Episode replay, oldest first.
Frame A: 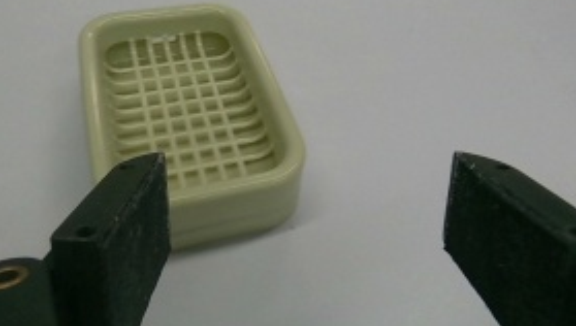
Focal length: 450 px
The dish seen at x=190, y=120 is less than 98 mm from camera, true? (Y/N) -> N
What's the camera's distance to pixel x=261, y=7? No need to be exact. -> Estimated at 294 mm.
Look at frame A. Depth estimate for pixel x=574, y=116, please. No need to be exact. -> I'd say 267 mm.
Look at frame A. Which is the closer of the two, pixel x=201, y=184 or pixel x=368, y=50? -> Pixel x=201, y=184, it seems.
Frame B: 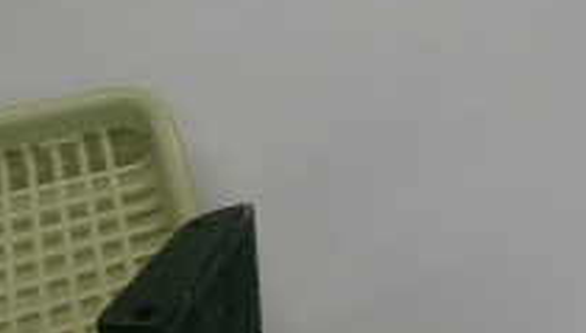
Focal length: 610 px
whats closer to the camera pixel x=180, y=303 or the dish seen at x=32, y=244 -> Pixel x=180, y=303 is in front.
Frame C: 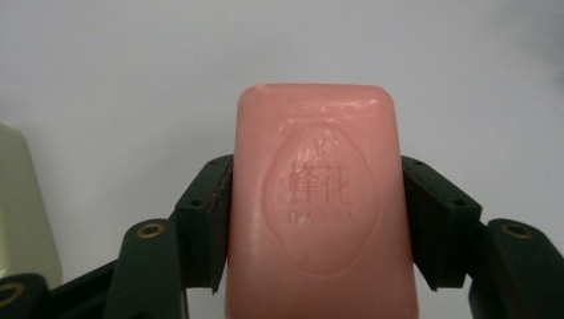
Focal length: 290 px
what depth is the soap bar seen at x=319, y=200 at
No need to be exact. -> Its depth is about 78 mm.
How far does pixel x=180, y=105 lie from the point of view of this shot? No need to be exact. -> Looks like 192 mm.
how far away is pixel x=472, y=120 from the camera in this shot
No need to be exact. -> 202 mm.
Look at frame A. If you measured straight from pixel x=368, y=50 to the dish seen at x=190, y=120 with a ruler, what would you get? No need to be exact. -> 132 mm or so.
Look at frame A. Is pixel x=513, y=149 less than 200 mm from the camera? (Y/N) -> N
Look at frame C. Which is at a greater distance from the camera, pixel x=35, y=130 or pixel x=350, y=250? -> Pixel x=35, y=130 is more distant.
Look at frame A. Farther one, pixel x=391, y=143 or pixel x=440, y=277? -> Pixel x=391, y=143, I'd say.
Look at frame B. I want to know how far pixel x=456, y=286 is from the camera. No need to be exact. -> The depth is 208 mm.
